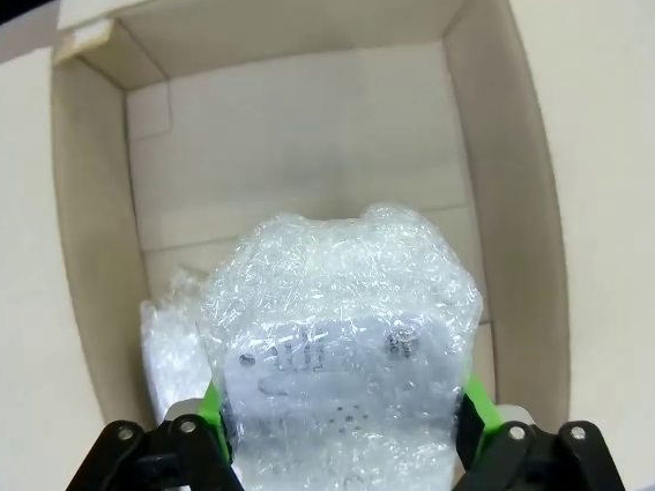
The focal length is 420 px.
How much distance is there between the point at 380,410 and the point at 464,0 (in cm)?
24.4

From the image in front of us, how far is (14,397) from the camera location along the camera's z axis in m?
0.17

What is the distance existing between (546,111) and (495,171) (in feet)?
0.23

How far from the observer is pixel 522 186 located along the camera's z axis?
22.7cm

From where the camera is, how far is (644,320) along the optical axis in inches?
7.53

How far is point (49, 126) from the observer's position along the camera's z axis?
0.18 m

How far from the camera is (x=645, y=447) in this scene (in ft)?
0.64

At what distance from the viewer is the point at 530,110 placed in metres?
0.20

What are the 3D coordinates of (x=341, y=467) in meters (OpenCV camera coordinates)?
(0.004, 0.067, 0.115)

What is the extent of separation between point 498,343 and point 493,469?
0.24m

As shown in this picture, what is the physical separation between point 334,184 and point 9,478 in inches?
11.63

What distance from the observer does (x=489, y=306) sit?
0.30 metres

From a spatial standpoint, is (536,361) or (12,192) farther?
(536,361)

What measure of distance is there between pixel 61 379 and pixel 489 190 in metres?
0.29

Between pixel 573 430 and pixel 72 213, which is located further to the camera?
pixel 72 213

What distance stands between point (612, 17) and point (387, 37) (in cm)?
15.8

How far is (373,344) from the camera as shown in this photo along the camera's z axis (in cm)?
10.4

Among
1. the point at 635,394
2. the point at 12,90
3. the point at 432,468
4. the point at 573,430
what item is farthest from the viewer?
the point at 635,394

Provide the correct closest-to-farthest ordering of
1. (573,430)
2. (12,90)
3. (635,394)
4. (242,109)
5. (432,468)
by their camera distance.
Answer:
(573,430)
(432,468)
(12,90)
(635,394)
(242,109)

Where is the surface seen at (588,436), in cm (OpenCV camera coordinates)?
(6.5, 4.7, 8.2)

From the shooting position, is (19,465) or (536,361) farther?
(536,361)

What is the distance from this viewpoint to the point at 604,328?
0.20m

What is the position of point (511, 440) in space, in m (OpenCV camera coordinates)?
(0.044, 0.047, 0.086)
